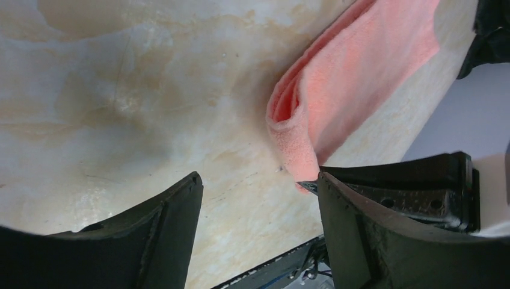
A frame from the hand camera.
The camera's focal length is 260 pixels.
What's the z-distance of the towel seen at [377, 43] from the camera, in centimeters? From the lens, the towel is about 23.4 centimetres away.
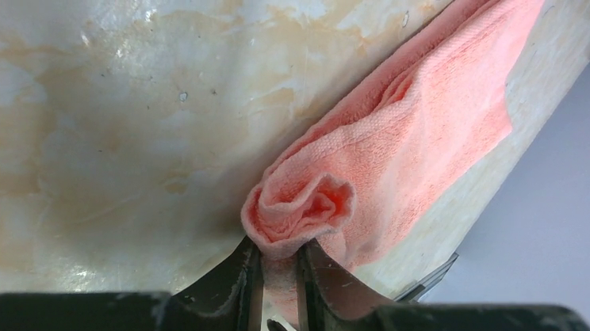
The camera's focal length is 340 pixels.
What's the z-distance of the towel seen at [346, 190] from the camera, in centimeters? From the lens, the towel is about 13.1 centimetres away.
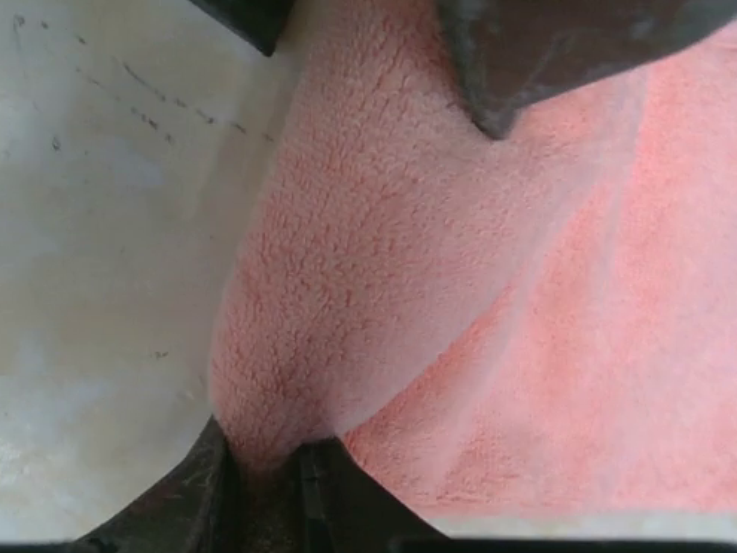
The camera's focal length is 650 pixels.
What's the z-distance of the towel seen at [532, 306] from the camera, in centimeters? From the lens, the towel is about 15.4 centimetres away.
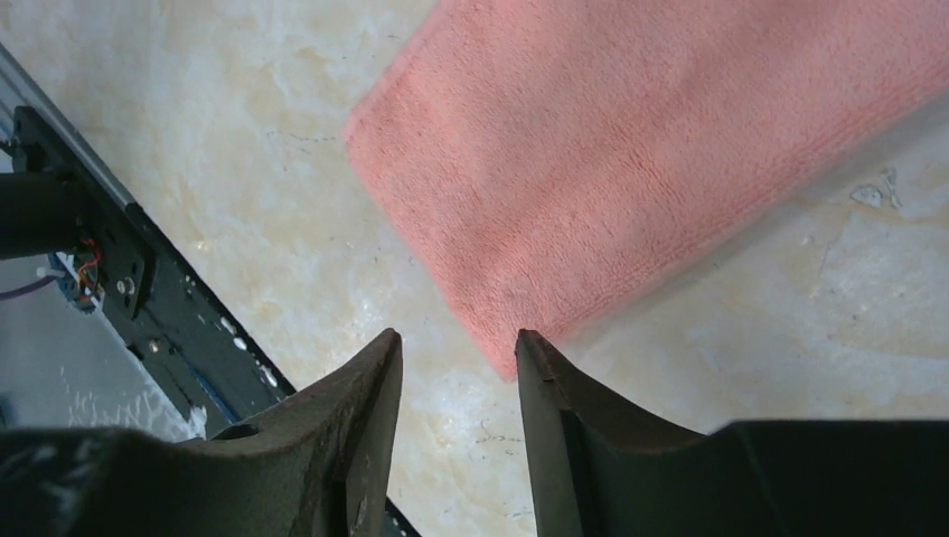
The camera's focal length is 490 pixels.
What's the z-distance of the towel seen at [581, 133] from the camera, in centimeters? From the lens, the towel is about 16.6 centimetres away.
